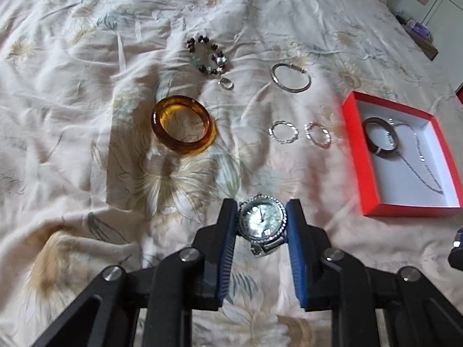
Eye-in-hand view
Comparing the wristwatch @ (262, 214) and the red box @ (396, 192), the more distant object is the red box.
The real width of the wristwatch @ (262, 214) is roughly 0.023 m.
